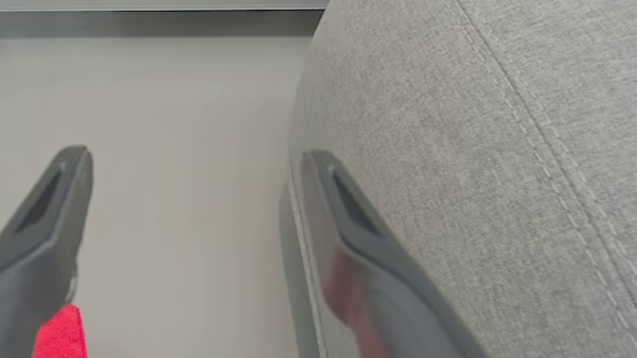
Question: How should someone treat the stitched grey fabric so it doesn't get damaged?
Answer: Gently, avoiding snagging the stitching.

Question: Depth to the seat located at (618, 111), please. A rough figure will do. Write numbers in words.
Answer: Twenty-one centimetres

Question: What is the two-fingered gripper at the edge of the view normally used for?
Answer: It is normally used for grasping and holding objects.

Question: I'd like to know the distance between the surface at (190, 86) and the surface at (160, 29). A rough figure will do. Write numbers in words.
Answer: Twelve centimetres

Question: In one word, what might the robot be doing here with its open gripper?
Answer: Reaching

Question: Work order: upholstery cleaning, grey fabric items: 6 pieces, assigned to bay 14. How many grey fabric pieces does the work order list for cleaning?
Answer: The work order lists 6 pieces.

